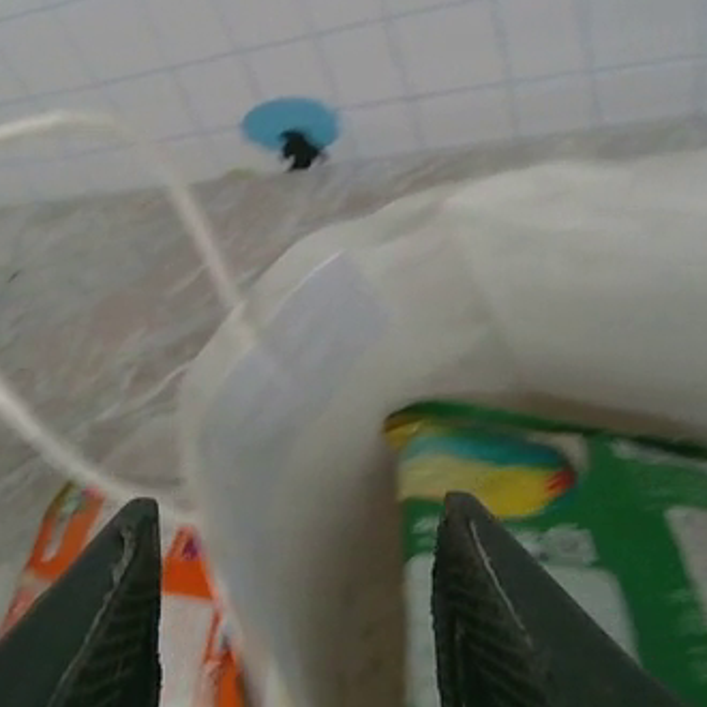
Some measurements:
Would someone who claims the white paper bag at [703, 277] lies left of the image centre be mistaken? Yes.
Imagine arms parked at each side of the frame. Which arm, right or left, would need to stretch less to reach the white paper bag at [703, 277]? Right.
